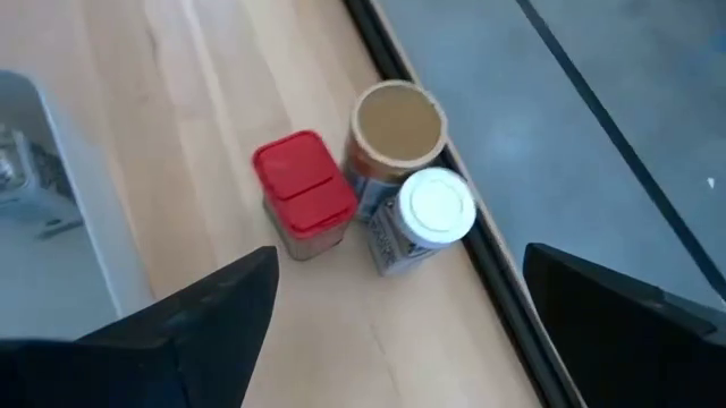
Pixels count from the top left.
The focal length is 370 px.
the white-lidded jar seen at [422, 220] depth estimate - 20.0 centimeters
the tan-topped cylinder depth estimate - 21.4 centimeters
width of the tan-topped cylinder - 5.0 centimeters
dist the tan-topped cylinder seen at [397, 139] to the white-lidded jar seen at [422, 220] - 5.0 centimeters
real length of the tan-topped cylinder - 7.3 centimeters
